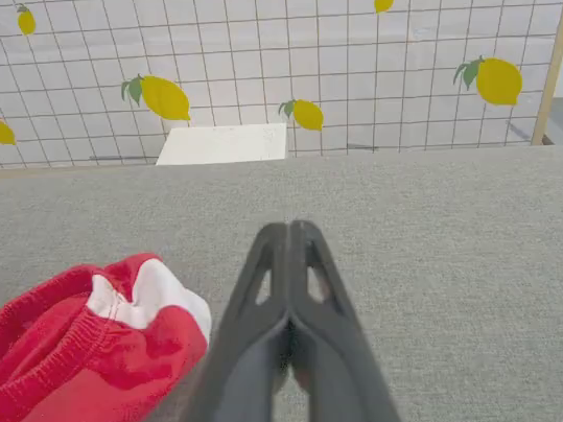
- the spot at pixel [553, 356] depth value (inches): 9.7
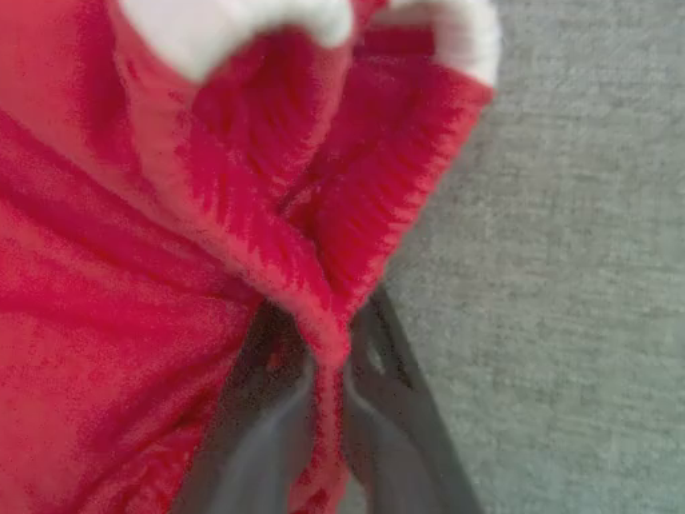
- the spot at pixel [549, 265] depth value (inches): 3.6
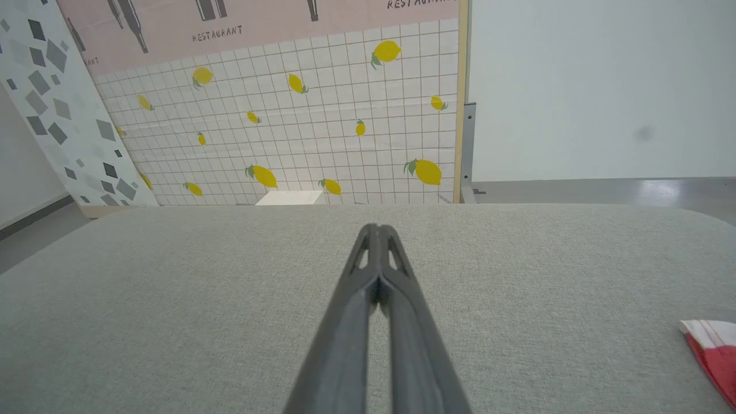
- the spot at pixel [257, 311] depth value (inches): 10.4
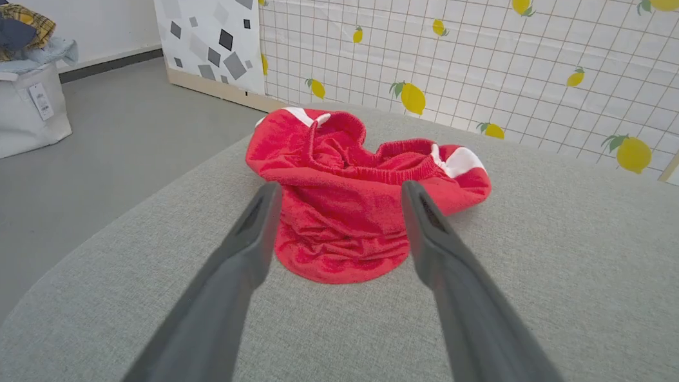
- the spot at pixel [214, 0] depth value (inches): 41.1
